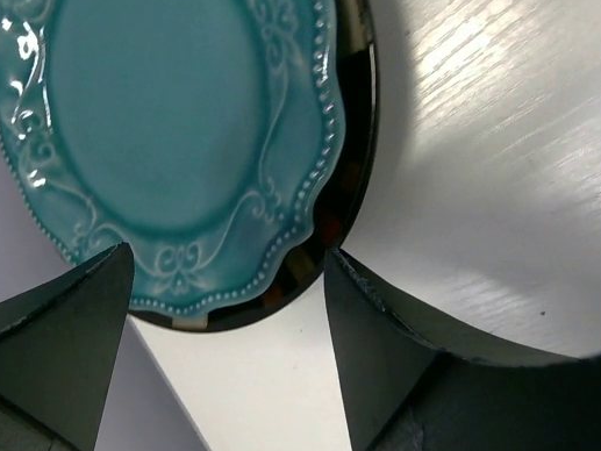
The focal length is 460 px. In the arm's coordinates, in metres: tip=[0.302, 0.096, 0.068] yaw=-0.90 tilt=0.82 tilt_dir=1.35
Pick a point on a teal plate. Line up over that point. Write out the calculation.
Teal plate: at (159, 51)
Going straight down, the gripper lands at: (275, 230)
Error right in the image ≈ -0.065 m
Error up in the image ≈ 0.066 m
Image right, in the arm's axes = (cos(yaw), sin(yaw)) = (cos(-0.90), sin(-0.90)) = (0.622, -0.783)
Image up, in the arm's axes = (-sin(yaw), cos(yaw)) = (0.783, 0.622)
Move = error right × image right + error up × image up = -0.065 × (0.622, -0.783) + 0.066 × (0.783, 0.622) = (0.011, 0.092) m
Goal = tip + move = (0.302, 0.096) + (0.011, 0.092) = (0.313, 0.188) m
Distance to move = √(0.011² + 0.092²) = 0.093 m
Lined up to begin with (within 0.02 m)? 0.093 ≥ 0.02, so no
